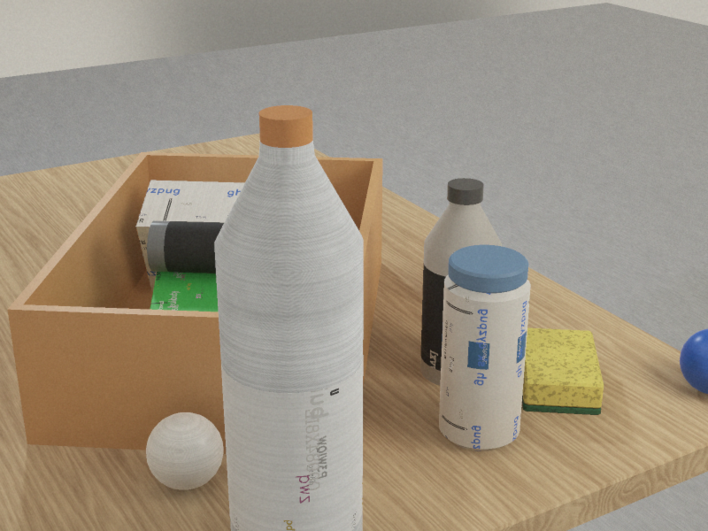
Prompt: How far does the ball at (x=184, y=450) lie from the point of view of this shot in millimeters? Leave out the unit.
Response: 764

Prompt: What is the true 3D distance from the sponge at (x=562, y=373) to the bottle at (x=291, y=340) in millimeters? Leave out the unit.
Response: 359

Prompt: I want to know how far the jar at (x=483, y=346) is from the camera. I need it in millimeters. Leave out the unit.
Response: 797

